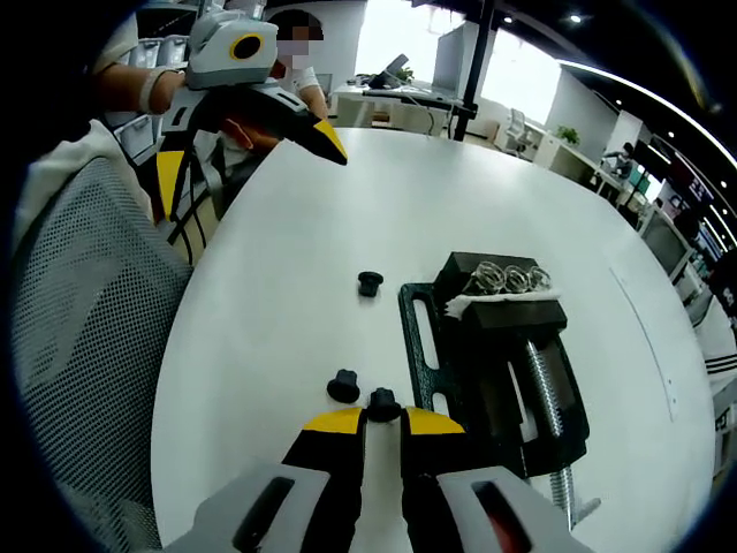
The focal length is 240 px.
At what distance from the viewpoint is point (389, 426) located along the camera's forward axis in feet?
0.411

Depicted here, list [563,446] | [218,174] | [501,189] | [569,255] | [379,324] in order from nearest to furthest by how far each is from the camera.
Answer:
[563,446] → [379,324] → [569,255] → [501,189] → [218,174]

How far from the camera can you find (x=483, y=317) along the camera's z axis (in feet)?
0.416

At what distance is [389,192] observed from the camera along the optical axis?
0.284 metres

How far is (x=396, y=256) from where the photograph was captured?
21.2 centimetres

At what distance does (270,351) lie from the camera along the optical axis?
14.4 centimetres

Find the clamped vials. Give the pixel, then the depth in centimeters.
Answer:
(514, 278), 14.3 centimeters

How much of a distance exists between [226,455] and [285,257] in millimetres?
160

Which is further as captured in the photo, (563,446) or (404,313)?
(404,313)

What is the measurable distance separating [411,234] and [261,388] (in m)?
0.189

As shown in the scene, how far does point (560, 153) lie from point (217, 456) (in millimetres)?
3965

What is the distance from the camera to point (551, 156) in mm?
2412

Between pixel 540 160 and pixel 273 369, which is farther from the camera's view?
pixel 540 160

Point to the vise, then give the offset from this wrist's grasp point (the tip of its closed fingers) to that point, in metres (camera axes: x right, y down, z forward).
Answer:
(507, 347), offset (0.076, -0.027, 0.011)

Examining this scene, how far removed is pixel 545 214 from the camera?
33.4 centimetres

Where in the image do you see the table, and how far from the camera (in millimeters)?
(266, 230), 215 millimeters

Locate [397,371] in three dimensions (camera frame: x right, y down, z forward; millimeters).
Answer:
(11, 50, 148)

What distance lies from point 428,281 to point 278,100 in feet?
0.708

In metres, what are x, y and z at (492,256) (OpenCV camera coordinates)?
(0.082, -0.027, 0.164)

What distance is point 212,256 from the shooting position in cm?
18.8
